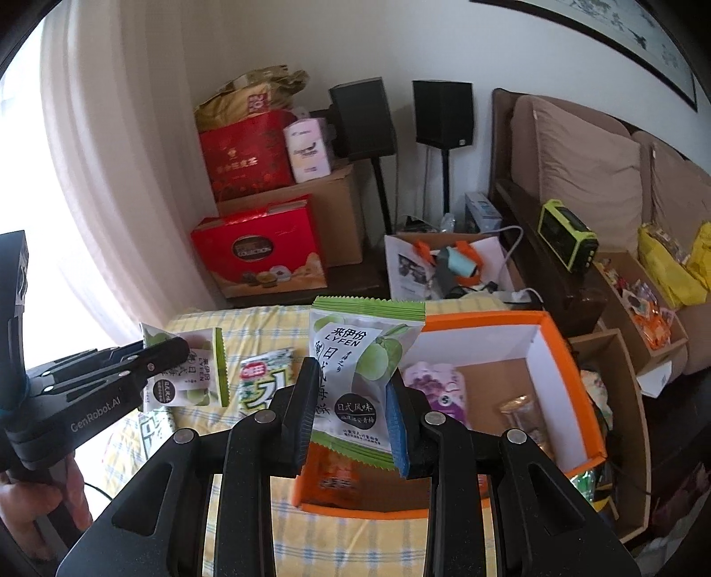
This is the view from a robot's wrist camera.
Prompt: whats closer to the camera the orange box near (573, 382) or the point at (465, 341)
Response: the orange box near (573, 382)

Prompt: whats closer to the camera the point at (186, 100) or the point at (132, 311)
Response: the point at (132, 311)

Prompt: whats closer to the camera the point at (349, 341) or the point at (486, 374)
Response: the point at (349, 341)

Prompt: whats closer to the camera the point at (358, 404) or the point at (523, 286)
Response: the point at (358, 404)

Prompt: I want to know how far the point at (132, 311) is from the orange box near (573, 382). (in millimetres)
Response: 637 mm

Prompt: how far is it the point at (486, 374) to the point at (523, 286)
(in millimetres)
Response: 454 mm

